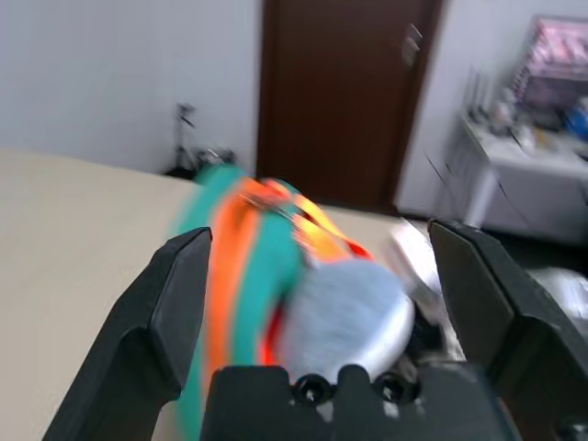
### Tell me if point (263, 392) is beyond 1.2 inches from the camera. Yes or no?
Yes

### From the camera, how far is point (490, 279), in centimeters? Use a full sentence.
Point (490, 279) has a depth from the camera of 8.7 centimeters.

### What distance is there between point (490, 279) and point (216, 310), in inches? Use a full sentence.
The vector from point (490, 279) to point (216, 310) has a length of 5.6 inches.

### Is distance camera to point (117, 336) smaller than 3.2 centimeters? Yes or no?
No

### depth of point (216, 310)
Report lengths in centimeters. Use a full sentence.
In camera coordinates, point (216, 310) has a depth of 19.3 centimeters.

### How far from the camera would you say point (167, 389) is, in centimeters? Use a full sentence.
Measured from the camera, point (167, 389) is 9.0 centimeters away.

